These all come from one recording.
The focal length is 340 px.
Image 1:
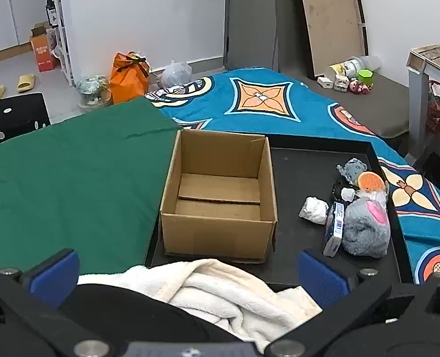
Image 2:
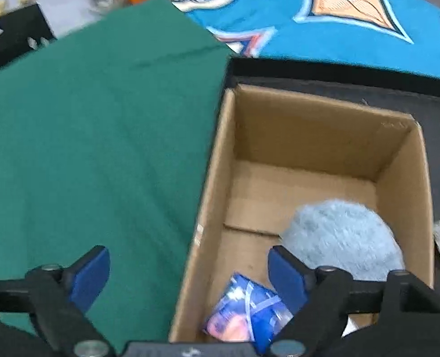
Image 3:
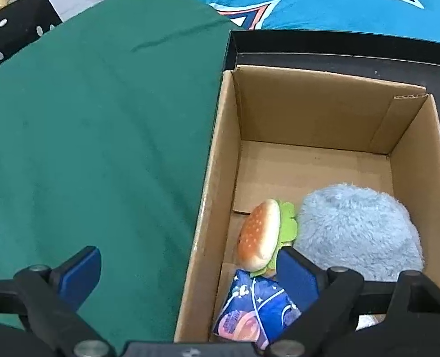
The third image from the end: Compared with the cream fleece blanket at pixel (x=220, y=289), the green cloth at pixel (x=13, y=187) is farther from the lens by 19.8cm.
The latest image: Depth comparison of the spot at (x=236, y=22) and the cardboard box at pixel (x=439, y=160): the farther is the spot at (x=236, y=22).
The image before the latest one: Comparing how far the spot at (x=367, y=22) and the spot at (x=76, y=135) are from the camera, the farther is the spot at (x=367, y=22).
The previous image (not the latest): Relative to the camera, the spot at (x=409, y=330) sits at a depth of 6.2cm.
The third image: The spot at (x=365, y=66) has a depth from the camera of 31.4cm.
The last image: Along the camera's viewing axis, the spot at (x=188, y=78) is 34.9cm out.
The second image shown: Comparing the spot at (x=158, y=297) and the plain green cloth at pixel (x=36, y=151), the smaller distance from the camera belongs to the spot at (x=158, y=297).
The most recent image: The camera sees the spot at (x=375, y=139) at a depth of 25.0cm.
